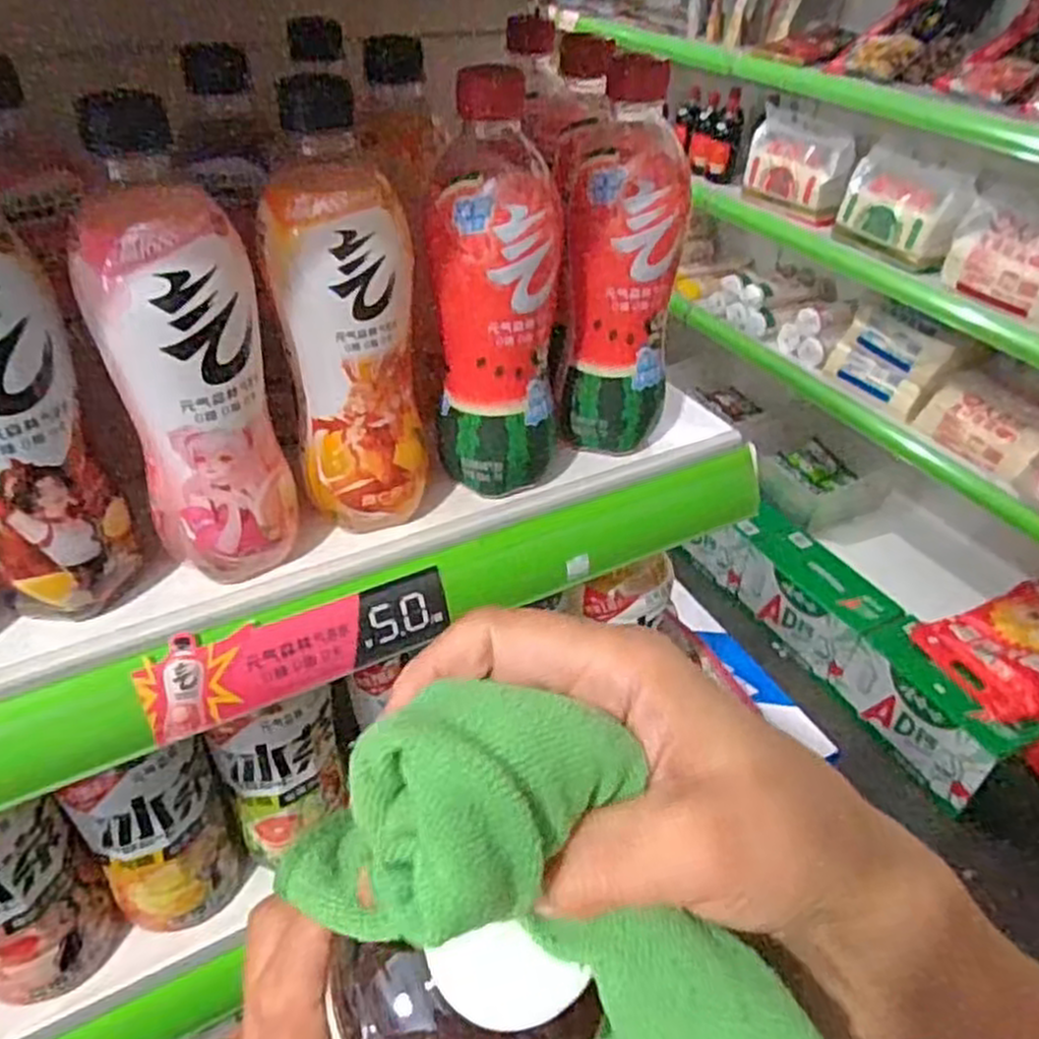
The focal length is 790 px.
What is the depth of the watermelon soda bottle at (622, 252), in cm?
43.4
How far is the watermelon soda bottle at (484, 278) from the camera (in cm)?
39.7
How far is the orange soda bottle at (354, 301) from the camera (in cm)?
37.9
